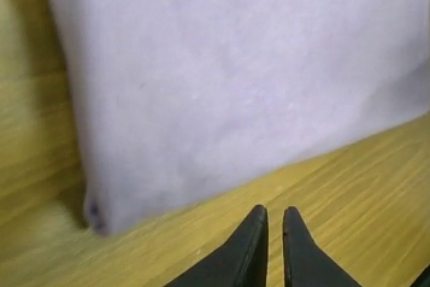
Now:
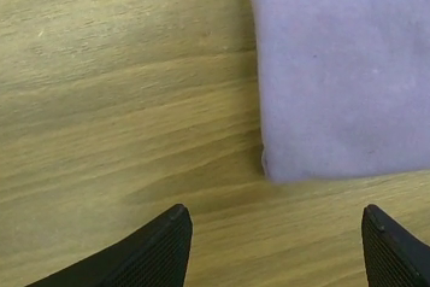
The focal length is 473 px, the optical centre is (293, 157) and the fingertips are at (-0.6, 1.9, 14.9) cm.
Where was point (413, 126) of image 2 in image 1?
[236, 145]
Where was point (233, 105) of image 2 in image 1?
[23, 148]
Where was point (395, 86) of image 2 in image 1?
[214, 109]
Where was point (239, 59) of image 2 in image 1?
[25, 88]
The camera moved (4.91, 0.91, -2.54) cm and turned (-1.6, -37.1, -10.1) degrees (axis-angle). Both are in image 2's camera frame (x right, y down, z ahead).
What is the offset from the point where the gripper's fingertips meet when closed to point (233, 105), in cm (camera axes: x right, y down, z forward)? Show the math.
Same point in image 1: (23, 148)
Lens distortion: small
Corrected for the turn = (23, 148) rotated by (1.6, 37.1, 10.1) degrees = (359, 120)
Shift in x = 359 - 233 = 126 px
Pixels from centre = 359 - 293 = 66 px
Depth = (focal length × move right - pixels from centre × move ahead) / shift = (473 × 4.91 - 66 × (-2.54)) / 126 = (2322.43 - (-167.64)) / 126 = 2490.07 / 126 = 19.8 cm
Right of the camera = (x - centre x) × depth / focal length = (233 - 293) × 19.8 / 473 = -2.5 cm
Down from the camera = (y - centre y) × depth / focal length = (105 - 157) × 19.8 / 473 = -2.2 cm
Offset = (right, down, depth) - fingertips = (-2.5, -2.2, 19.8) - (-0.6, 1.9, 14.9) = (-1.9, -4.1, 4.9) cm
Would the fingertips close on that exact spot? no
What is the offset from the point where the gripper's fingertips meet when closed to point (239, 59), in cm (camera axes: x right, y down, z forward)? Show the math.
Same point in image 1: (25, 88)
Lens distortion: small
Corrected for the turn = (25, 88) rotated by (1.6, 37.1, 10.1) degrees = (369, 68)
Shift in x = 369 - 239 = 130 px
Pixels from centre = 369 - 293 = 76 px
Depth = (focal length × move right - pixels from centre × move ahead) / shift = (473 × 4.91 - 76 × (-2.54)) / 130 = (2322.43 - (-193.04)) / 130 = 2515.47 / 130 = 19.3 cm
Right of the camera = (x - centre x) × depth / focal length = (239 - 293) × 19.3 / 473 = -2.2 cm
Down from the camera = (y - centre y) × depth / focal length = (59 - 157) × 19.3 / 473 = -4.0 cm
Offset = (right, down, depth) - fingertips = (-2.2, -4.0, 19.3) - (-0.6, 1.9, 14.9) = (-1.6, -5.9, 4.4) cm
Would the fingertips close on that exact spot? no
